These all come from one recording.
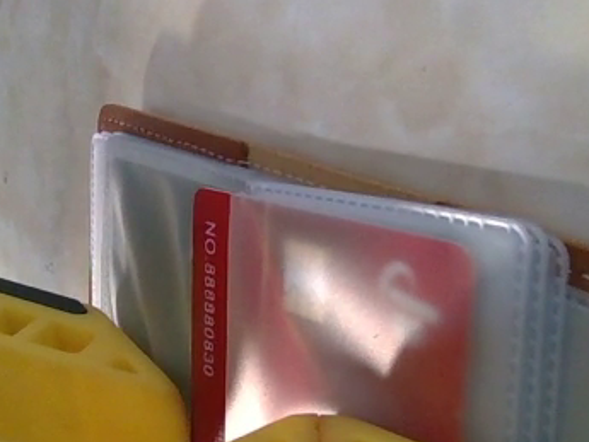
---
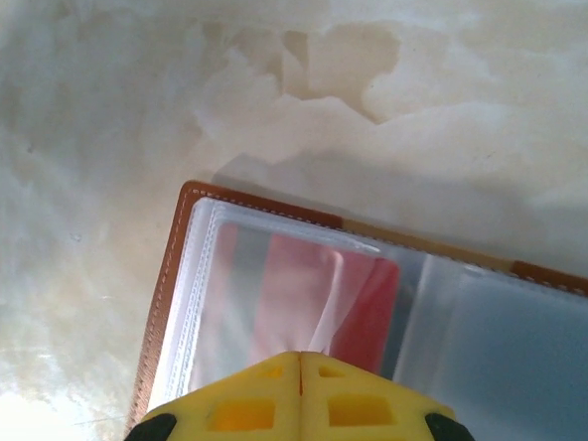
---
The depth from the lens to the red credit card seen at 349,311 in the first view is 9.3 cm.
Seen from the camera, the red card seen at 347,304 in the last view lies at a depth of 10.4 cm.
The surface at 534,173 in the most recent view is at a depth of 9.3 cm.
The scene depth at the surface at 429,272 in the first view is 8.2 cm.
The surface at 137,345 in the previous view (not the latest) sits 14.5 cm from the camera.
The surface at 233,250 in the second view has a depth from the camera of 12.1 cm.
